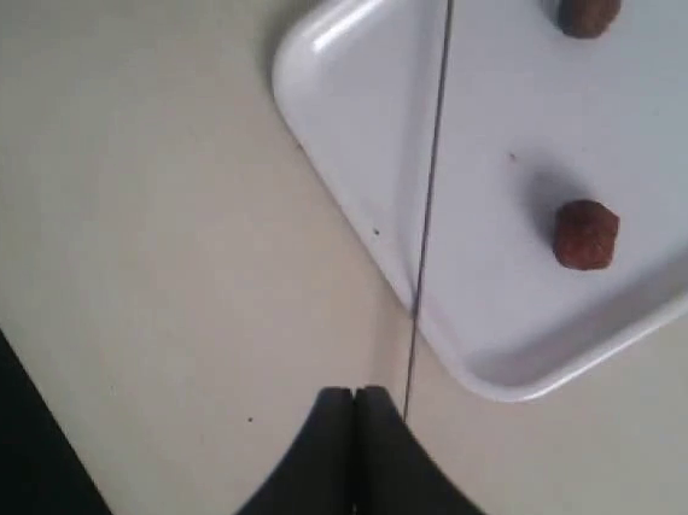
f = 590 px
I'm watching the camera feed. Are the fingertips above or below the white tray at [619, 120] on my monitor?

below

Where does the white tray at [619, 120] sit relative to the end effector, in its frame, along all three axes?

11.6 cm right, 4.3 cm up and 15.9 cm forward

